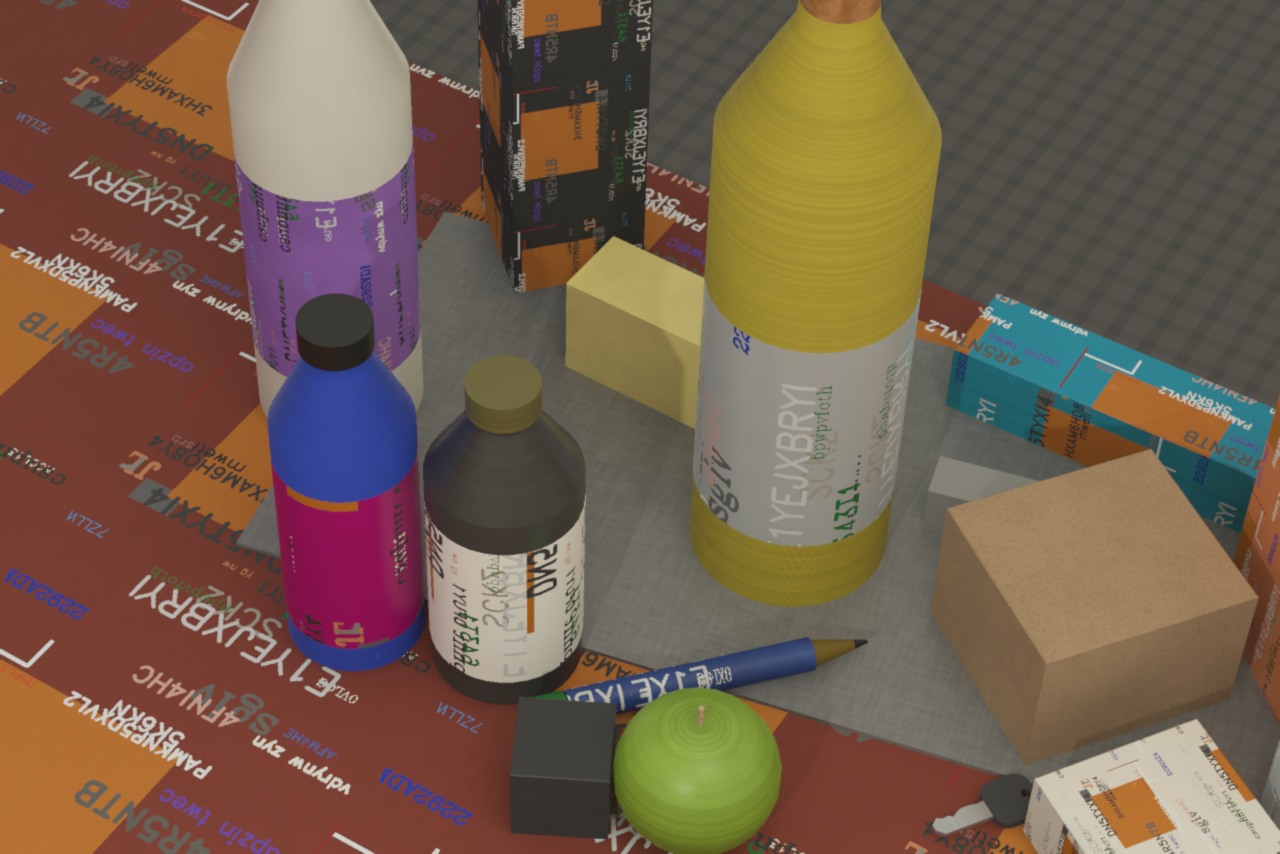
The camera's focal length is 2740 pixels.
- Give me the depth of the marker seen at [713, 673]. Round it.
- 45 in
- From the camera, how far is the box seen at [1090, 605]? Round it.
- 44 in
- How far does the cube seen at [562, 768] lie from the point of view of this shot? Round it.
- 43 in
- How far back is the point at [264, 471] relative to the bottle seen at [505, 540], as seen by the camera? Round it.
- 7 in
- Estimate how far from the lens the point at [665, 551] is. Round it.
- 48 in
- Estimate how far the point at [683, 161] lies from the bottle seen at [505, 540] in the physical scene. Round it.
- 64 in
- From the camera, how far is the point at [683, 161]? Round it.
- 105 in
